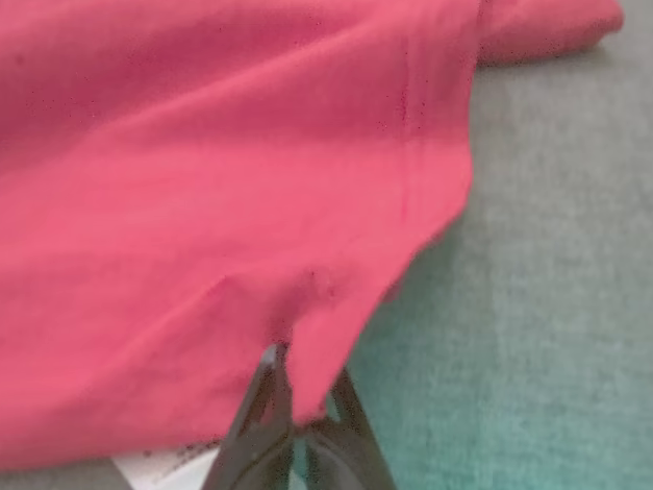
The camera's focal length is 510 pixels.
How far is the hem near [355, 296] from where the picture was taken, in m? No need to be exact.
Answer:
0.10
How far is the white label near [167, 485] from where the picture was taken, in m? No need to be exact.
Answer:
0.09
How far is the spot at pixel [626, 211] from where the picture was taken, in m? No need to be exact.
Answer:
0.13
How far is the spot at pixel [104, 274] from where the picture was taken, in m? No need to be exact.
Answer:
0.12
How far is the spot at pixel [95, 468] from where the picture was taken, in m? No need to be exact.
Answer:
0.10
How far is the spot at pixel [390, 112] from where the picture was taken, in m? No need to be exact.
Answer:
0.14
